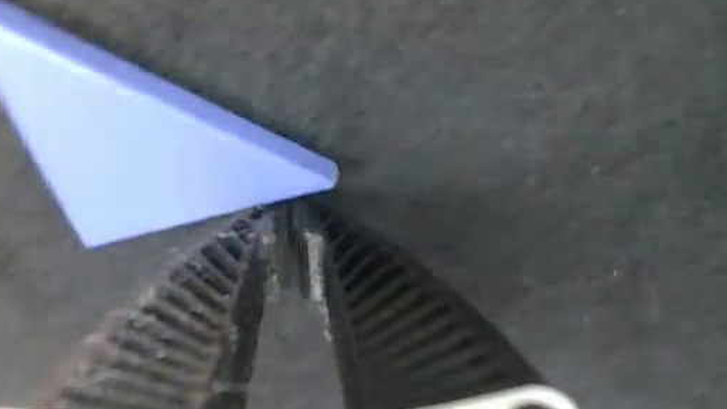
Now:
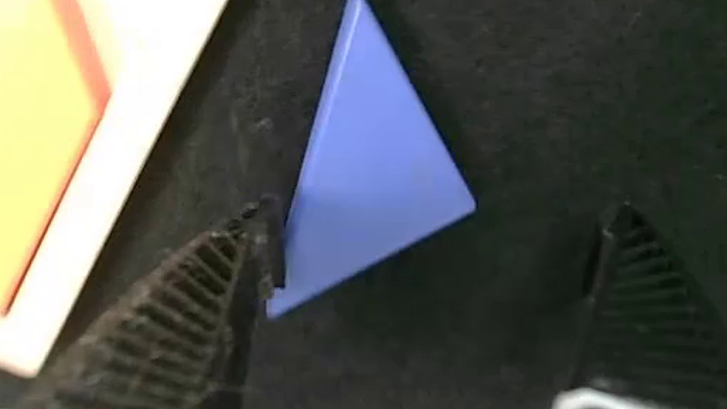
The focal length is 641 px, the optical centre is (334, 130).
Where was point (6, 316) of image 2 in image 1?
out of view
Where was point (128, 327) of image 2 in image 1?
on the gripper
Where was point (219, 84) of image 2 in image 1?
out of view
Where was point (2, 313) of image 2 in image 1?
out of view
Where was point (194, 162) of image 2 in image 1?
out of view
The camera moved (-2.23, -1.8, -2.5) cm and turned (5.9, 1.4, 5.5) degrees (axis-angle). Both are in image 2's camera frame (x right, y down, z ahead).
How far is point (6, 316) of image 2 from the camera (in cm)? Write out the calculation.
Same point in image 1: out of view, so can't triangulate
Depth by eye ≈ 13.3 cm
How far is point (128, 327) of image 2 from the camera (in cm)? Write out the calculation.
Same point in image 1: it moves with the camera, so can't triangulate
Depth by eye ≈ 9.4 cm
